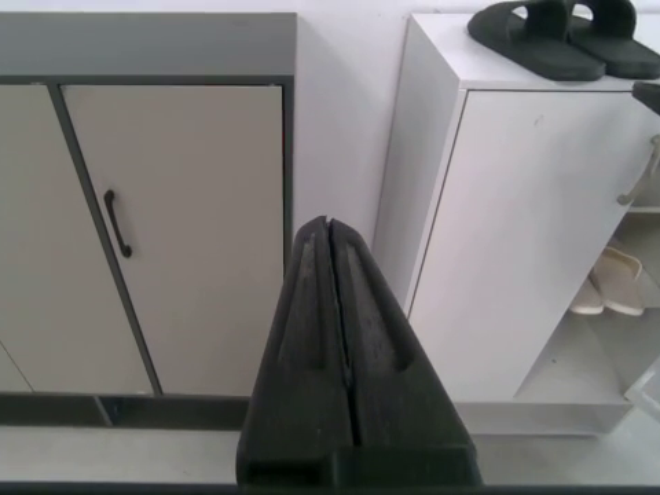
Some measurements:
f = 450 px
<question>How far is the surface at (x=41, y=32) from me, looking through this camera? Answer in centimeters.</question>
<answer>It's 53.0 centimeters away.</answer>
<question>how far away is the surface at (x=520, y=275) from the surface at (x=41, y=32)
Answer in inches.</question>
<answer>My estimate is 27.3 inches.</answer>
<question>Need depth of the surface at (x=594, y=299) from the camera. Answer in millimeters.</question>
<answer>Close to 752 millimeters.</answer>
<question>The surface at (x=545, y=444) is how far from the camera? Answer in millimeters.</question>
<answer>The depth is 925 millimeters.</answer>
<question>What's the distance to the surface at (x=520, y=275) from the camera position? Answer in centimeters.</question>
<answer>63.1 centimeters, roughly.</answer>
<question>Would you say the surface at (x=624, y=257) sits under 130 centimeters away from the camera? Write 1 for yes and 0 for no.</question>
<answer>1</answer>
